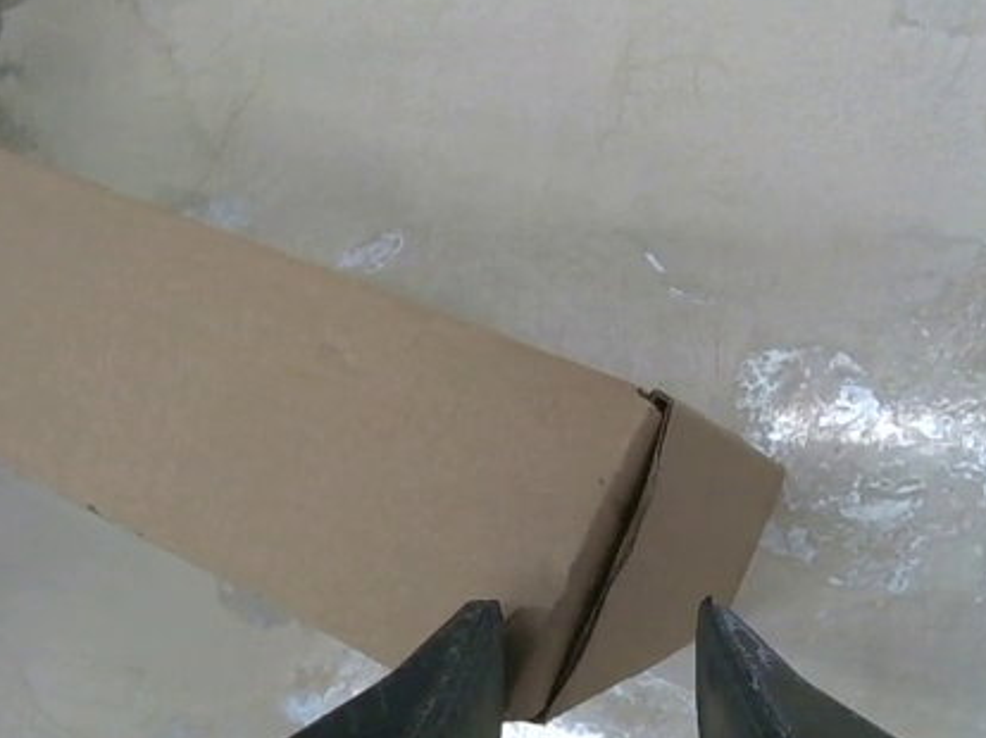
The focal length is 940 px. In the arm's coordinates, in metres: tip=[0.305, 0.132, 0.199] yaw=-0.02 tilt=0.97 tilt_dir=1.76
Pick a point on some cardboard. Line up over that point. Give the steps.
Cardboard: pixel (356, 453)
Spot straight below the gripper: (634, 616)
Gap right in the picture ≈ -0.045 m
Gap up in the picture ≈ 0.029 m
Picture right, in the arm's axes = (cos(yaw), sin(yaw)) = (cos(-0.02), sin(-0.02)) = (1.000, -0.020)
Picture up, in the arm's axes = (-sin(yaw), cos(yaw)) = (0.020, 1.000)
Move = gap right × picture right + gap up × picture up = -0.045 × (1.000, -0.020) + 0.029 × (0.020, 1.000) = (-0.044, 0.030) m
Target = tip + move = (0.305, 0.132) + (-0.044, 0.030) = (0.261, 0.162) m
Length of the move = √((-0.044)² + 0.030²) = 0.053 m
Lined up to begin with (within 0.02 m)? 0.053 ≥ 0.02, so no
